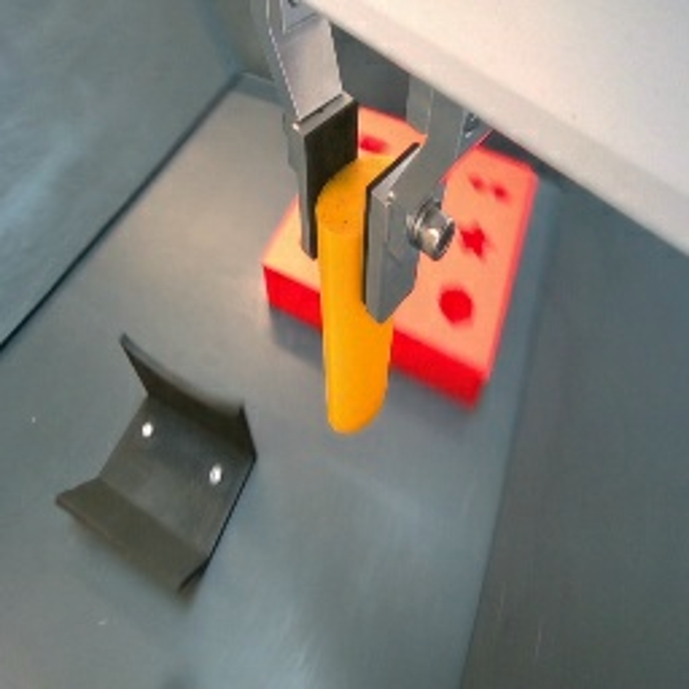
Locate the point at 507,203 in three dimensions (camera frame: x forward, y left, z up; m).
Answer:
(0.456, -0.186, 0.116)

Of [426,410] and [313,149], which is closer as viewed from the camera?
[313,149]

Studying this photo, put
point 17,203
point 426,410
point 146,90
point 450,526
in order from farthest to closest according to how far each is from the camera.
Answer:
point 146,90
point 17,203
point 426,410
point 450,526

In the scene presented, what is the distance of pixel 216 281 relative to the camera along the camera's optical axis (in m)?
0.473

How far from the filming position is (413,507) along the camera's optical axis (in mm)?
364

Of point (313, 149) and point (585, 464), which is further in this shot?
point (585, 464)

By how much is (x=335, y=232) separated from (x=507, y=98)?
71 mm

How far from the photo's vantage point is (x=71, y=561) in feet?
1.125

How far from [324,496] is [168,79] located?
1.579ft

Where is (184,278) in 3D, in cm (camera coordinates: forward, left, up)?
(47.5, 17.3, 5.6)

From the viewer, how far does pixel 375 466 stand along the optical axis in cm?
37.9

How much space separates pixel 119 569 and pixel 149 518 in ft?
0.120

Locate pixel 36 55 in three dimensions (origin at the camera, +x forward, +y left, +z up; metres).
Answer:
(0.472, 0.341, 0.247)

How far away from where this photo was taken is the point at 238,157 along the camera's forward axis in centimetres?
56.7

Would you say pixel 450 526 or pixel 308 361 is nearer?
pixel 450 526

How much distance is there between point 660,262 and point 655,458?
0.154 meters

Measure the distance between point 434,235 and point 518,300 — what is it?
0.392 metres

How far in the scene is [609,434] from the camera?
31.7 centimetres

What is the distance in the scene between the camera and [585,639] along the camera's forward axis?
0.849ft

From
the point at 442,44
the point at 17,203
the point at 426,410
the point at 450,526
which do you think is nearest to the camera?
the point at 442,44

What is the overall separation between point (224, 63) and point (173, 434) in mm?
460

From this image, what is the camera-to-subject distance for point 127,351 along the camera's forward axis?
354 millimetres

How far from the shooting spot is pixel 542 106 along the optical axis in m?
0.063
